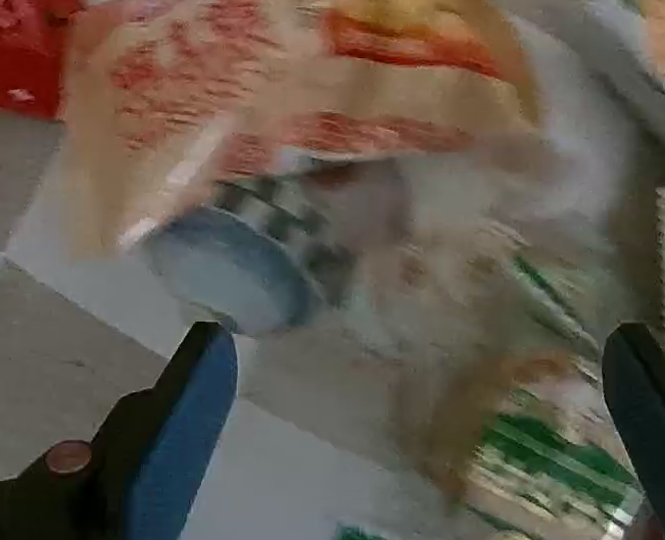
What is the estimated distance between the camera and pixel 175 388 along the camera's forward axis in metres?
0.10

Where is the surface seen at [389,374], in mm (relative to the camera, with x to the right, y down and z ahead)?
(13, 25, 150)

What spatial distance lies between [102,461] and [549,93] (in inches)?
5.54

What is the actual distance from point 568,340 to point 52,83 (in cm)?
14.4

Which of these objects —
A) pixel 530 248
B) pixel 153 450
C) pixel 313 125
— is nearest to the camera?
pixel 153 450

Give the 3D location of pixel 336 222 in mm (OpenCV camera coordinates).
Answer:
(1, -11, 151)

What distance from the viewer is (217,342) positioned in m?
0.11

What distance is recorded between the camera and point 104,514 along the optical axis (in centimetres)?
7.5

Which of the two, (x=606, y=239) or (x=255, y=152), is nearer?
(x=255, y=152)

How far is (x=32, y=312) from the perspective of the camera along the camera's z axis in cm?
14.4

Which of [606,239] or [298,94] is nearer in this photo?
[298,94]

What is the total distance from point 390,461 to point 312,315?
0.04 metres

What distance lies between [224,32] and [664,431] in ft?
0.34

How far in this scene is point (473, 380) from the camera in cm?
15.2

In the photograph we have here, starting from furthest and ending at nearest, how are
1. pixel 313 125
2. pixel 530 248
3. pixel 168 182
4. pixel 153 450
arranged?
pixel 530 248 → pixel 313 125 → pixel 168 182 → pixel 153 450

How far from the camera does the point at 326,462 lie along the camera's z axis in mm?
148

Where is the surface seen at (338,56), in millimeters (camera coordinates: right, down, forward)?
(1, -41, 117)

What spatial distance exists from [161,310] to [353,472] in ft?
0.20

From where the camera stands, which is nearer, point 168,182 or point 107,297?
point 168,182

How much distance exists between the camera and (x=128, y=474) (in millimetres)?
78

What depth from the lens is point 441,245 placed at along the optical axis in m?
0.15

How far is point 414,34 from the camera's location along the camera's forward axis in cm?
11.7

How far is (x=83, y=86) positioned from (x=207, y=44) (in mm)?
34
